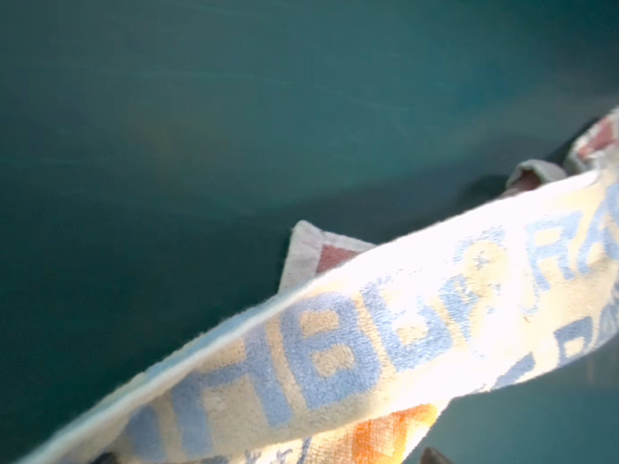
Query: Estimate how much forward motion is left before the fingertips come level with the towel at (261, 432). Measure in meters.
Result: 0.006 m
